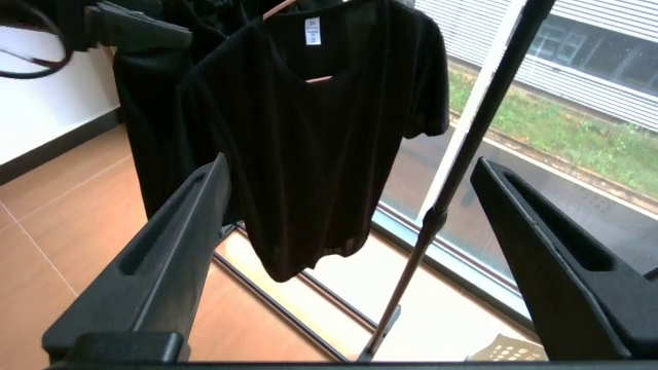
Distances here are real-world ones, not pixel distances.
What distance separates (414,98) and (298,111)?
0.491 ft

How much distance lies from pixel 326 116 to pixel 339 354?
3.007 ft

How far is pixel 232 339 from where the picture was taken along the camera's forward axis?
1.102 meters

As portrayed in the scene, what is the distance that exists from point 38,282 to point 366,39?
138.3 centimetres

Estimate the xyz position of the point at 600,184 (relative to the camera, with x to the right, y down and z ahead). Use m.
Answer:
(0.788, -0.002, 0.942)

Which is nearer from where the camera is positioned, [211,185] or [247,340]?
[211,185]

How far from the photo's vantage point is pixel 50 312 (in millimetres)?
1077

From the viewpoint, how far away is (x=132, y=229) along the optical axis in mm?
1311

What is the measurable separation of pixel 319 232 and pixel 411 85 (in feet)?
0.896

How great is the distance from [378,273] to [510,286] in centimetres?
49.1

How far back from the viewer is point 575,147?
3.035ft

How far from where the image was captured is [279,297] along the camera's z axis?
3.932ft

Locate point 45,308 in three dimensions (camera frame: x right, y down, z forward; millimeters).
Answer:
(-926, 408, 1084)

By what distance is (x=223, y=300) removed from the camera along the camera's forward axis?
1184 millimetres

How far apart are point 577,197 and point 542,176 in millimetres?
116

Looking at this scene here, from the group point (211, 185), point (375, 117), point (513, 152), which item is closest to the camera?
point (211, 185)

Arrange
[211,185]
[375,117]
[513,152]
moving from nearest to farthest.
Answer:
1. [211,185]
2. [375,117]
3. [513,152]

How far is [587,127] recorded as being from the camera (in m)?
0.878

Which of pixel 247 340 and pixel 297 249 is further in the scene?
pixel 247 340

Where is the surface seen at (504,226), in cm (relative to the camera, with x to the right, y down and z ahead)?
(6.2, 1.4, 11.4)

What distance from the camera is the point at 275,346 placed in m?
1.093

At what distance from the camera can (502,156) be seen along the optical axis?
1065mm

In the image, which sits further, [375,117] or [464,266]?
[464,266]
